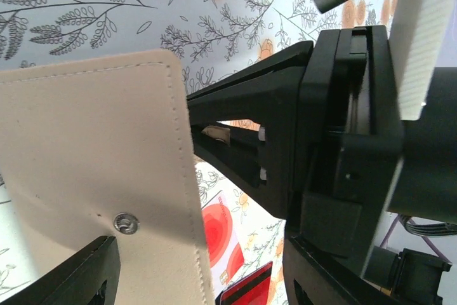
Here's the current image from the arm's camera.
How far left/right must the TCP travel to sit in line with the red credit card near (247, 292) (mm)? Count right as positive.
45

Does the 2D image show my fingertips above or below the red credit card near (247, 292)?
above

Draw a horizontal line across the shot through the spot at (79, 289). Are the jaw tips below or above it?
above

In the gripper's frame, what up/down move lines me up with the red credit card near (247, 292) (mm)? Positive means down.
163

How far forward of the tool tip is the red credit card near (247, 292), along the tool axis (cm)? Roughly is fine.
11

